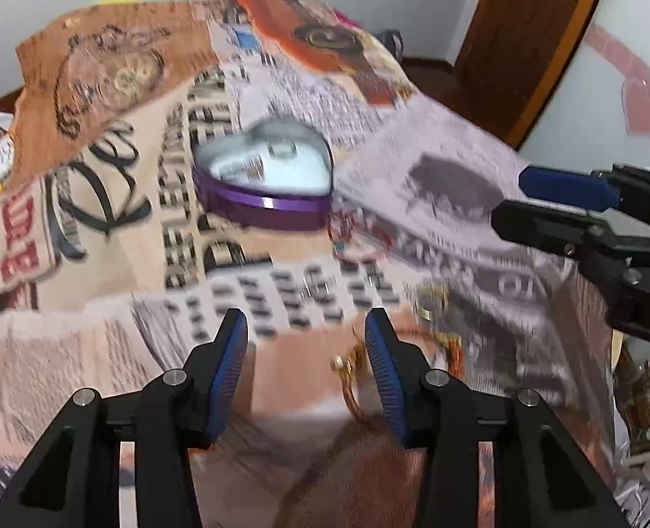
For the spot at pixel (343,297) versus the spot at pixel (338,398), the deeper object is the spot at pixel (343,297).
The depth of the spot at pixel (545,314) minus the depth of the spot at pixel (265,409) comes out to 3 cm.
The estimated depth of the spot at pixel (279,508) from the camera is 11 cm.
From the viewpoint of this photo, the spot at pixel (514,364) is 14 cm away.
Relative to the camera, the spot at pixel (64,90) sits at a depth of 33 cm.
